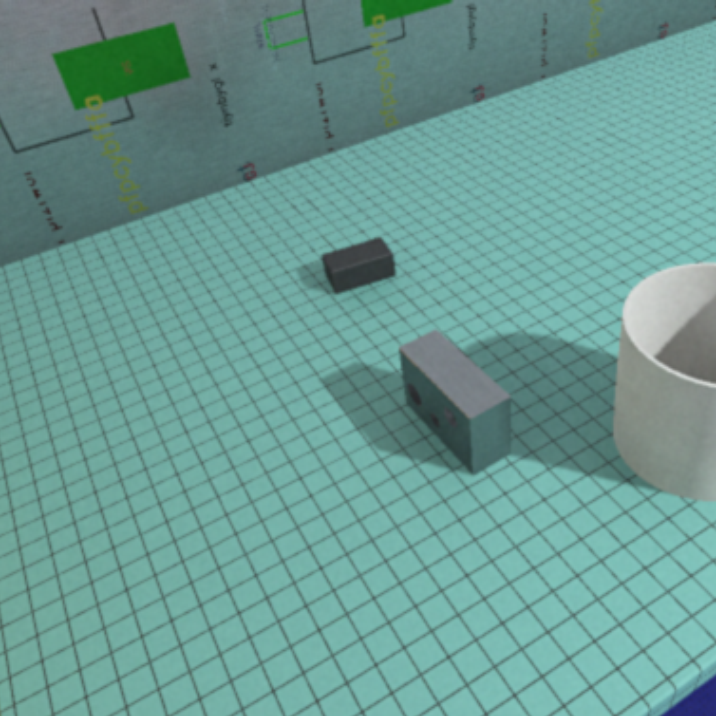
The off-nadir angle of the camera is 49°.
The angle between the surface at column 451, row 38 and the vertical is 0°.
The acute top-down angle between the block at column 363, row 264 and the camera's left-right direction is 19°.
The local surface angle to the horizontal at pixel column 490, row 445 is 90°.
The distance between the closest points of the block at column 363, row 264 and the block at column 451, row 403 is 7 inches.
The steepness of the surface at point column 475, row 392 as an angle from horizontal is 0°.
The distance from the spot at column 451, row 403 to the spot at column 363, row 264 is 10 inches.
